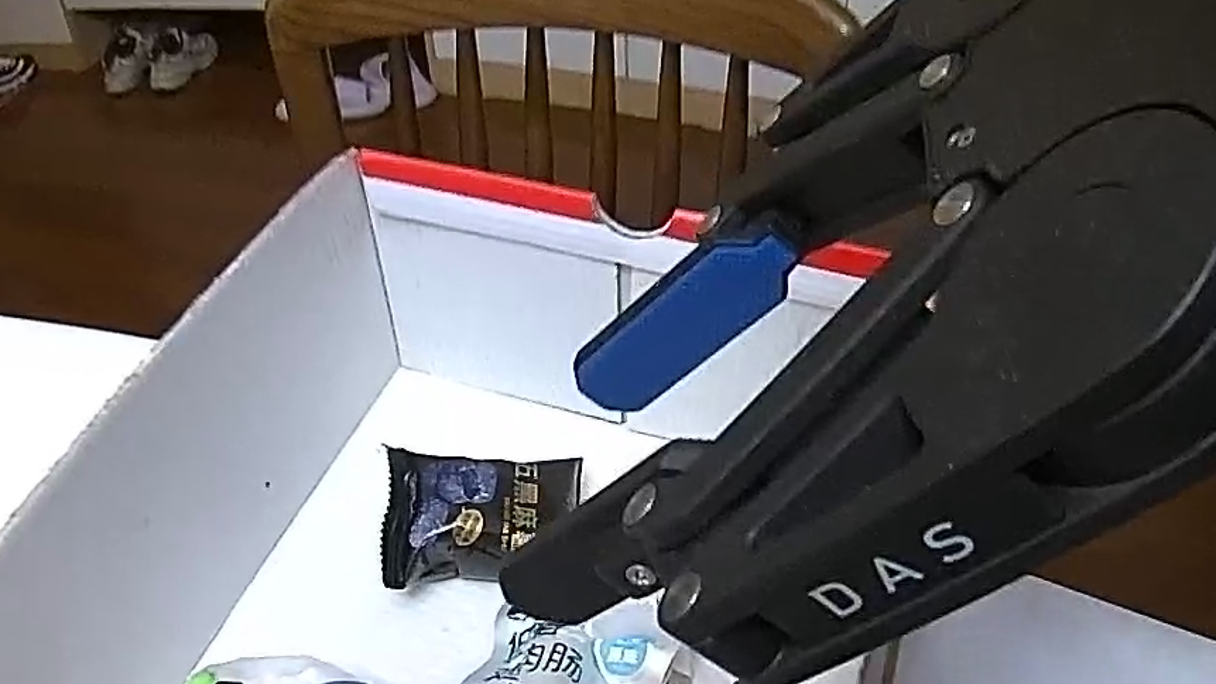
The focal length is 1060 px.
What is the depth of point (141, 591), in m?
0.322
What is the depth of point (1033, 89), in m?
0.121
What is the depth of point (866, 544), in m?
0.108
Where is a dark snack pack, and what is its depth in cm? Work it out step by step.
Location: (482, 500)
Edges: (477, 579), (484, 458)
Span in the image = sqrt((484 - 477)^2 + (579 - 458)^2) = 121 px
Actual span ≈ 4.2 cm
Distance from the camera = focal length * actual span / span in the image = 1060 * 4.2 / 121 = 36.8 cm
